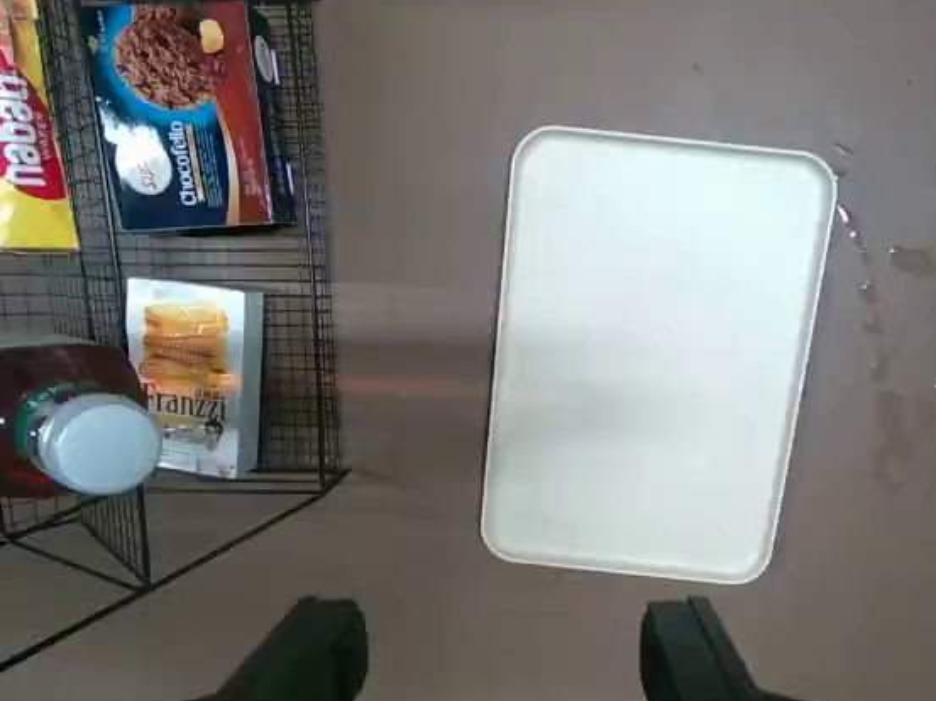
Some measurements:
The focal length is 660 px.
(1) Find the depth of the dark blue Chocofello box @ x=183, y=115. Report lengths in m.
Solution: 0.477 metres
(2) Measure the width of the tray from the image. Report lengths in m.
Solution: 0.270 metres
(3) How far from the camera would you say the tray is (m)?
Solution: 0.567 metres
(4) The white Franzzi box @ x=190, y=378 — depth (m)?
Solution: 0.532 metres
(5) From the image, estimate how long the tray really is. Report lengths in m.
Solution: 0.382 metres
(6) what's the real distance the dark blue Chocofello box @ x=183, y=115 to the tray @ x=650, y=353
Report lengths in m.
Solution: 0.404 metres
